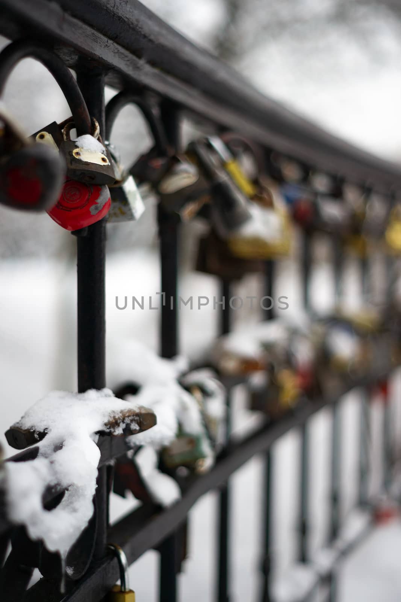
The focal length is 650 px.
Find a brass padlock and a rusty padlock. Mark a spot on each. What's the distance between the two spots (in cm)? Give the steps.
Brass padlock: at (264, 228), depth ≈ 65.9 cm
Rusty padlock: at (124, 193), depth ≈ 47.7 cm
Difference across the image ≈ 12.1 cm
Depth difference = 65.9 - 47.7 = 18.2 cm
Distance = √(difference across the image² + depth difference²) = √(12.1² + 18.2²) = 21.9 cm
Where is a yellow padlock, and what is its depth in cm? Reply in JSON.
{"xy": [232, 167], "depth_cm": 61.6}
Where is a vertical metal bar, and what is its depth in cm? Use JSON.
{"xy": [91, 300], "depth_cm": 49.2}
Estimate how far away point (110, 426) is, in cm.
45.9
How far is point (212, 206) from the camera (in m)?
0.61
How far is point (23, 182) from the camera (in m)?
0.37
